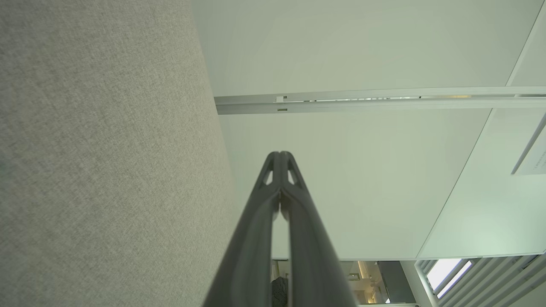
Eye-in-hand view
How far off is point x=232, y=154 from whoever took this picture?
The camera depth at point x=232, y=154 is 859mm.

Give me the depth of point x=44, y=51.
The camera is separated from point x=44, y=51 by 116mm.

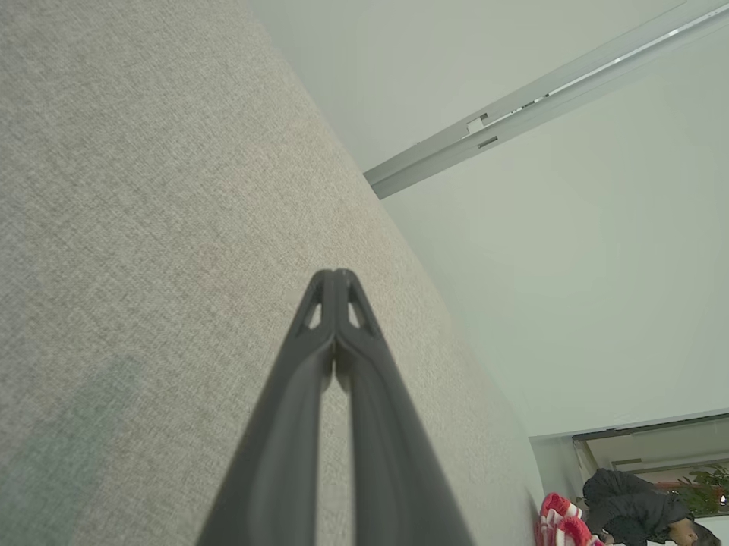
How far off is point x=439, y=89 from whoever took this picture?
The camera depth at point x=439, y=89 is 628mm.

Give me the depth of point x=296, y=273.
The camera is separated from point x=296, y=273 by 231mm.

